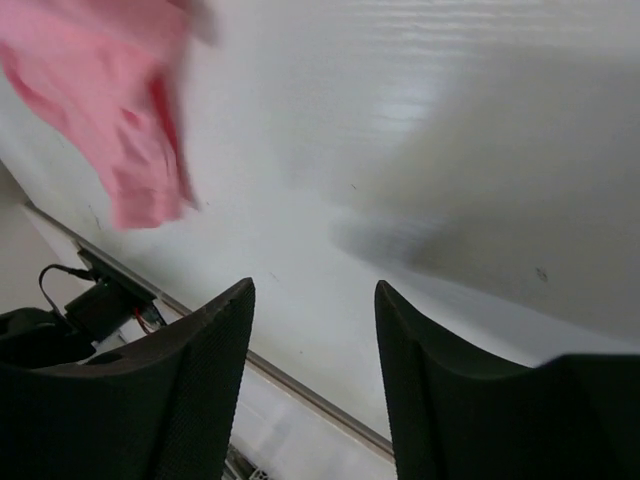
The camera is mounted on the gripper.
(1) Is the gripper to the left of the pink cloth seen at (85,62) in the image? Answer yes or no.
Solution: no
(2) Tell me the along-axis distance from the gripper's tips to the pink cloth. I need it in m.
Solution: It's 0.118 meters.
